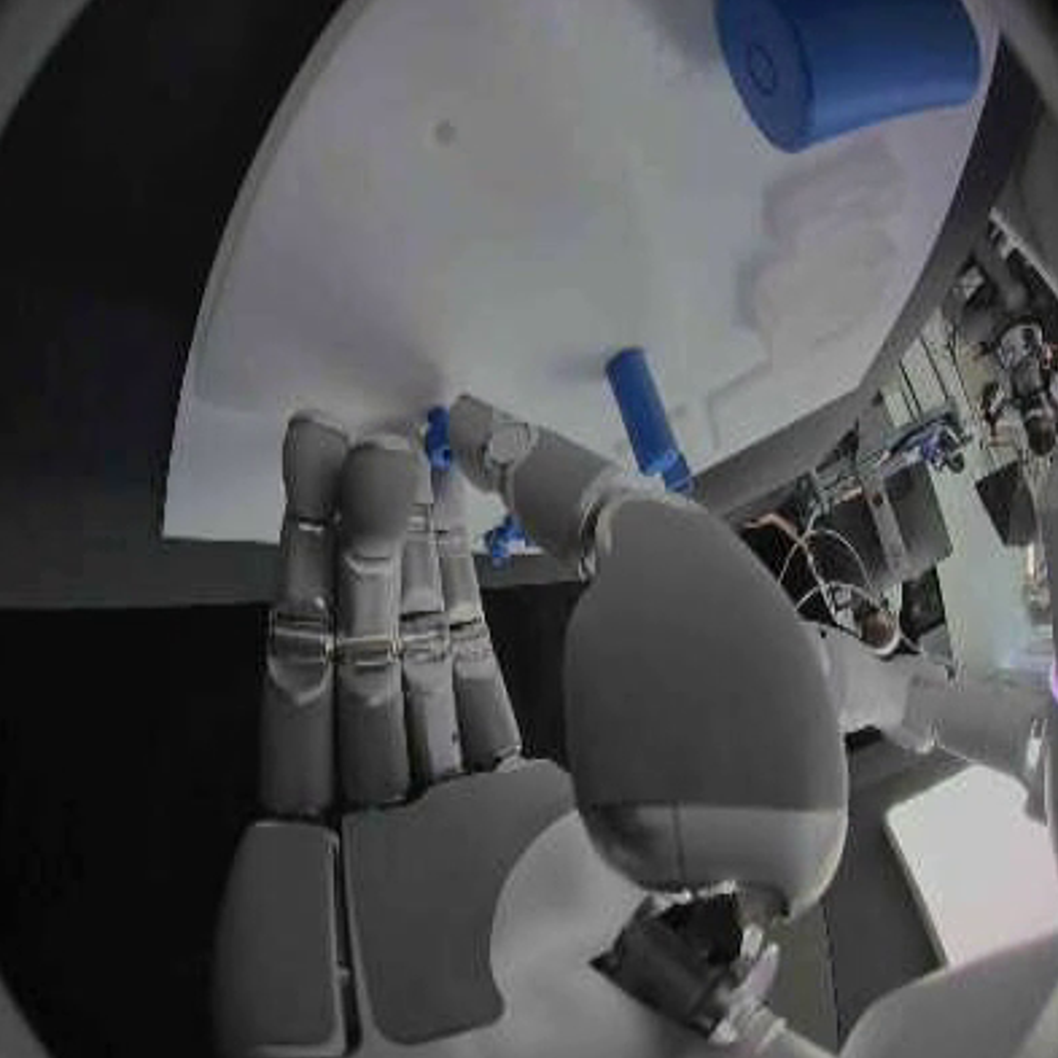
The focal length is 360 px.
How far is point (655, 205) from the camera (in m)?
0.078
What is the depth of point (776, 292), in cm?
12.0
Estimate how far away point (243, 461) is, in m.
0.110
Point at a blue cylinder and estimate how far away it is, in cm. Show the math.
Position in the image: (655, 448)
Edge pixels: (622, 350), (663, 473)
Size in the image = √((663 - 622)² + (473 - 350)²) = 130 px
Actual size ≈ 4.1 cm
Depth = focal length × actual size / size in the image = 360 × 4.1 / 130 = 11.4 cm
